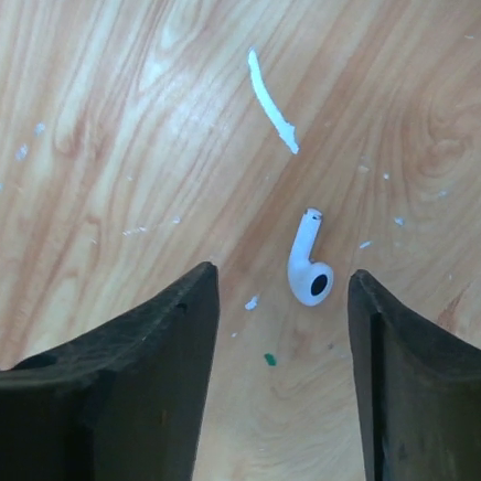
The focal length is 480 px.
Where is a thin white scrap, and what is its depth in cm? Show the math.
Pixel: (284, 128)
Endpoints: (248, 60), (297, 153)
Span in the image = √((297 − 248)² + (153 − 60)²) = 105 px
Physical span ≈ 3.2 cm
Depth = focal length × physical span / span in the image = 480 × 3.2 / 105 = 14.6 cm
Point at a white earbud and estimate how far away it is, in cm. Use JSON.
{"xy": [310, 275], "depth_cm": 16.7}
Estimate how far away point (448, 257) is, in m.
0.163
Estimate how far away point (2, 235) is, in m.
0.170
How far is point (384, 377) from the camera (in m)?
0.086
